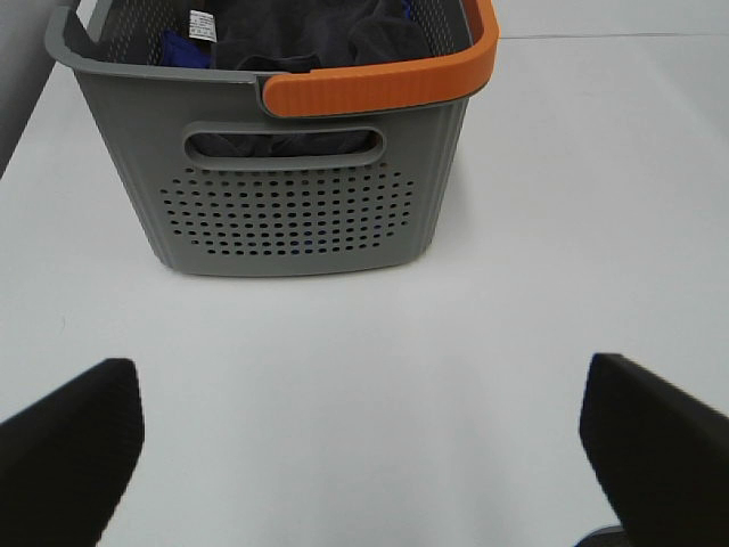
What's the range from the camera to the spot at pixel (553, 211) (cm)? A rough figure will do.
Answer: It's roughly 51 cm from the lens.
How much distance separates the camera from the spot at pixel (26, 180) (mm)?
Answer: 511 mm from the camera.
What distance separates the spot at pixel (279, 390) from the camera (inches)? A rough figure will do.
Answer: It's roughly 15 in from the lens.
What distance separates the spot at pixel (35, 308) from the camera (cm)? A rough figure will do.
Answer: Approximately 42 cm.
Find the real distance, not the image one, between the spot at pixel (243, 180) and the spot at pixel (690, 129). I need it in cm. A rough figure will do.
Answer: Straight line: 49 cm.
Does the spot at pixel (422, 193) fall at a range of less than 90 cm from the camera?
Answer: yes
